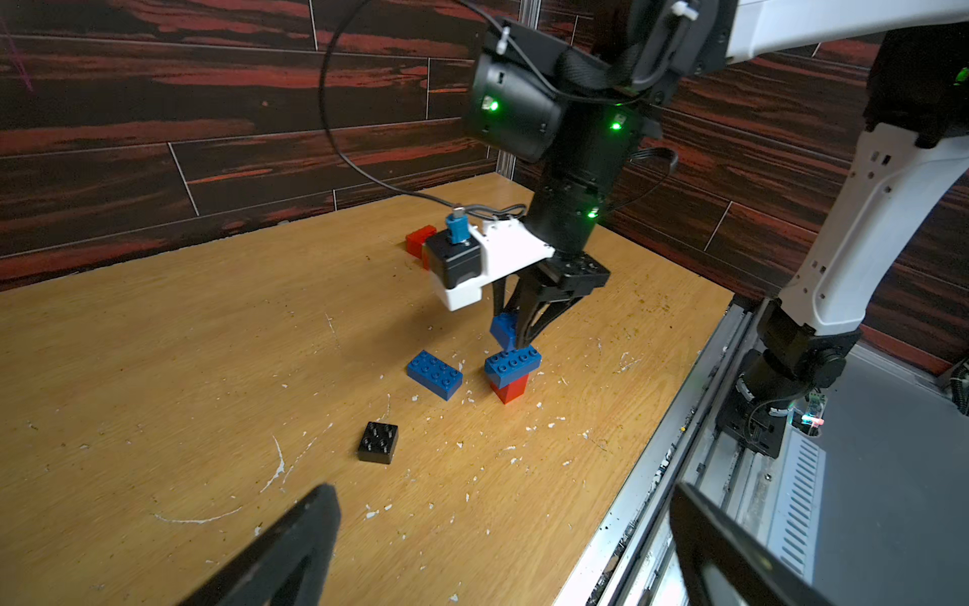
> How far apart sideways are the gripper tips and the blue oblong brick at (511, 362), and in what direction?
0.019 m to the right.
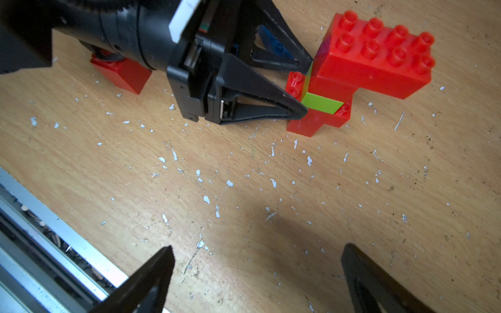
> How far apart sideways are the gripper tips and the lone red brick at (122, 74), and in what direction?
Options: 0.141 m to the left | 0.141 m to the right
0.141 m to the left
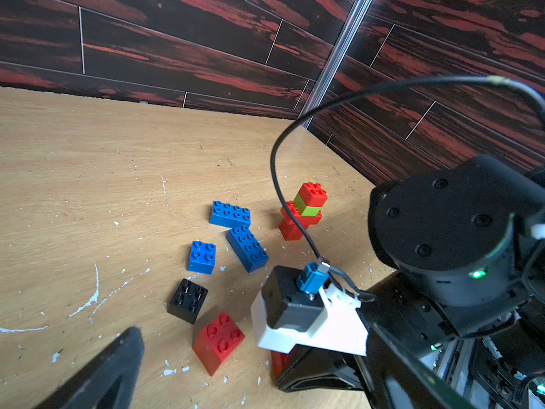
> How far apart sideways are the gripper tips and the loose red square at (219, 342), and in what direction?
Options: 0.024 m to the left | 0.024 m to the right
0.024 m to the left
